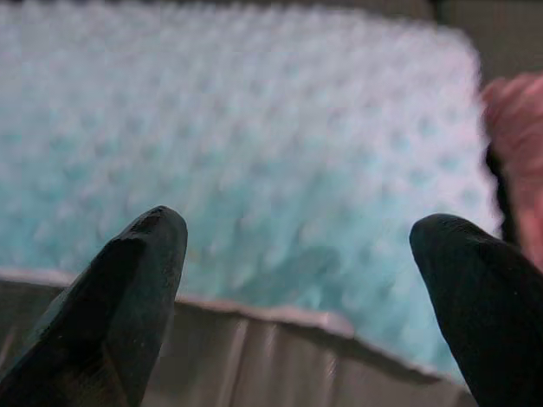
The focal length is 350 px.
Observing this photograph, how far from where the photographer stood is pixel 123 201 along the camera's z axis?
0.575ft

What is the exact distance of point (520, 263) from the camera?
68mm

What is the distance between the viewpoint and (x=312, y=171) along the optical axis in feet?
0.580

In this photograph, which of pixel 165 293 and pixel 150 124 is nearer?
pixel 165 293

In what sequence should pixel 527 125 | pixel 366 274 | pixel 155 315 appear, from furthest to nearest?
1. pixel 527 125
2. pixel 366 274
3. pixel 155 315

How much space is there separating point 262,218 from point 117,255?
0.108m

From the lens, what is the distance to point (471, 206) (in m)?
0.187

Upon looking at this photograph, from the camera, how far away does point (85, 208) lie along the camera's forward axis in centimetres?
17.6

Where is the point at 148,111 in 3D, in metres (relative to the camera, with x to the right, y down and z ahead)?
(-0.070, -0.052, 0.199)

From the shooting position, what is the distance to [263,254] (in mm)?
180

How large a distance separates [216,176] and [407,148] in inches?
4.10

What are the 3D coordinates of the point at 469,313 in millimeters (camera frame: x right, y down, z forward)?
(44, 25, 78)

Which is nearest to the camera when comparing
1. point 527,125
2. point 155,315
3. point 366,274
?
point 155,315

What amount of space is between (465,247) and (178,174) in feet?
0.453

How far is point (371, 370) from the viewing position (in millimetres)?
181

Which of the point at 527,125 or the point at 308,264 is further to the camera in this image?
the point at 527,125

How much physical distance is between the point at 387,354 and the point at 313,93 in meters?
0.149

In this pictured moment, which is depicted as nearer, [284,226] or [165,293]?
[165,293]

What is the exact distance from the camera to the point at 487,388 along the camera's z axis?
7.2cm

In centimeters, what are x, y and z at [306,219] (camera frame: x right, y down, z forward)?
(1.7, 0.8, 17.3)

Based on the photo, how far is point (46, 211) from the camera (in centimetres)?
17.8

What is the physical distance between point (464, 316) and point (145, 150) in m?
0.162

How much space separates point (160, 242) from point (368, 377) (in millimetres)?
148
